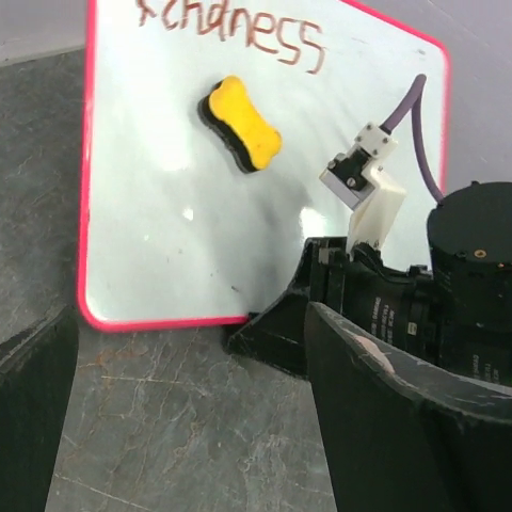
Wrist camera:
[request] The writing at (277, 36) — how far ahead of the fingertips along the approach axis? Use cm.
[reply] 30.7
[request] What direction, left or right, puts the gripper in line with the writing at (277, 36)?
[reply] right
